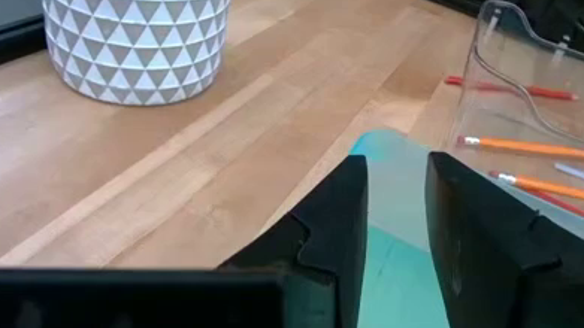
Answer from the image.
- Which way must you shift to be aligned with the orange pencil @ (532, 148): left or right?
= right
- By how much should the gripper move forward to bring its tips level with the orange pencil @ (532, 148)? (Unit: millimeters)
= 297
